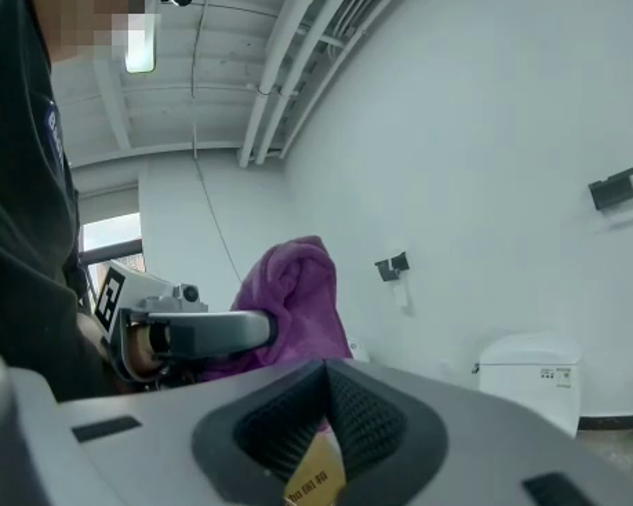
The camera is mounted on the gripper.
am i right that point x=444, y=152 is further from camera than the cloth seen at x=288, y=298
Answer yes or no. Yes
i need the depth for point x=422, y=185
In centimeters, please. That's 101.1 cm.
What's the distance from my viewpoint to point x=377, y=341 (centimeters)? Approximately 151.6 cm.
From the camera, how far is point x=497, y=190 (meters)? 0.703 m.
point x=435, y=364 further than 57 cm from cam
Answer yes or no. Yes
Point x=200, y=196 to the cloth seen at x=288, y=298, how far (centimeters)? 213.7 cm or so.
